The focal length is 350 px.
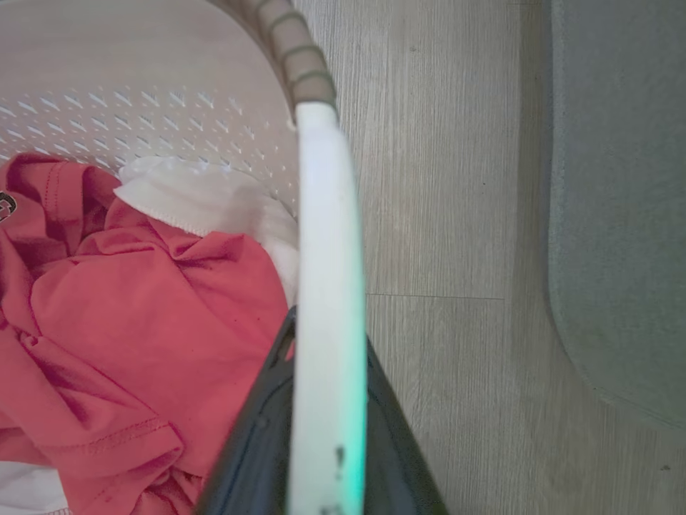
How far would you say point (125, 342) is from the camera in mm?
160

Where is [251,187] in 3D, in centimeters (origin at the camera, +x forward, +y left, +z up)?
(18.6, 5.0, 3.8)

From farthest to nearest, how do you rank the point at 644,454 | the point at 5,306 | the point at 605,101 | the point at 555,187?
the point at 644,454 > the point at 555,187 > the point at 605,101 > the point at 5,306

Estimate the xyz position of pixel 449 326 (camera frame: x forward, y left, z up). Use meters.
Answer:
(0.361, -0.106, -0.069)

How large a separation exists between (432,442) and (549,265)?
21.2 cm

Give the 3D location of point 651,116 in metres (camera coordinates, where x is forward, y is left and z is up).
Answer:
(0.160, -0.136, 0.062)

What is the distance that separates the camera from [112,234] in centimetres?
17.8

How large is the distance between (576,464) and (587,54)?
347mm

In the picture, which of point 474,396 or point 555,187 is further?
point 474,396

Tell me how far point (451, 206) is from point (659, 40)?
0.223 m

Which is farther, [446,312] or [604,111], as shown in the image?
[446,312]

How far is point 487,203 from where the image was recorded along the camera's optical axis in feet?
1.214

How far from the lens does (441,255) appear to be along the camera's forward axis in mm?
368

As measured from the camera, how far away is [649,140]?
0.161m

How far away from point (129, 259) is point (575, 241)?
0.242 metres

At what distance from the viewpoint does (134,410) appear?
15.4cm

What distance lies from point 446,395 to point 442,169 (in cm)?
22.9

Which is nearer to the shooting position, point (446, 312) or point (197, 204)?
point (197, 204)

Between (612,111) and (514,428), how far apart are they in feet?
0.947

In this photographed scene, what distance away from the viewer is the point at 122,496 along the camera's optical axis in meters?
0.150

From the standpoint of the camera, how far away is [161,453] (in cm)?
15.2

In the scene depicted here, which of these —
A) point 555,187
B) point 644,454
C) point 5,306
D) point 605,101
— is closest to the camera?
point 5,306

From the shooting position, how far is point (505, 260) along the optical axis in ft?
1.192
